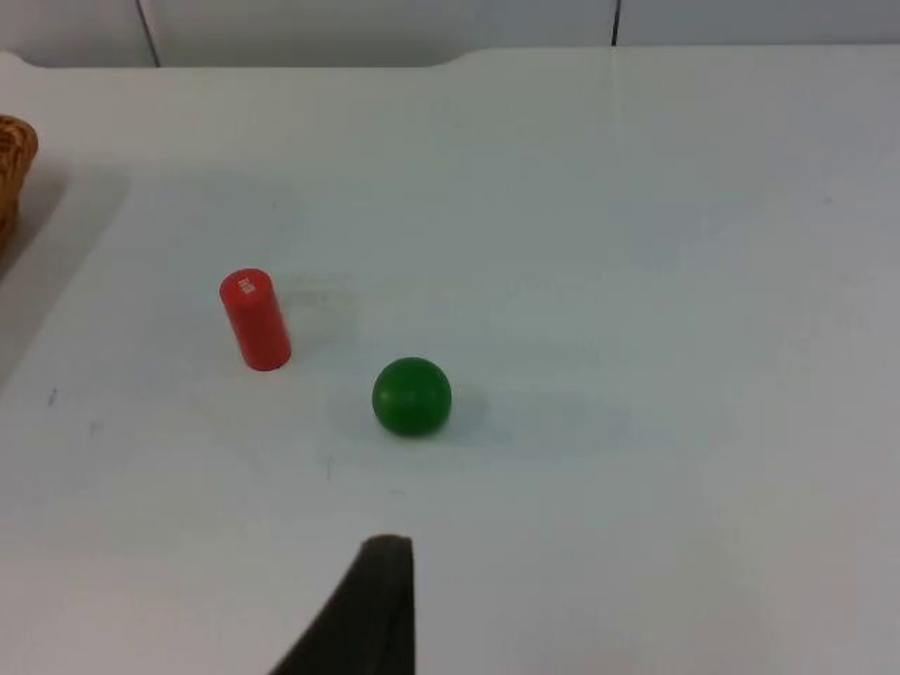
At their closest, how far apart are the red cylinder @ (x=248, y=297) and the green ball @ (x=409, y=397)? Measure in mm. 71
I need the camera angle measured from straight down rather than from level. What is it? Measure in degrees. 42
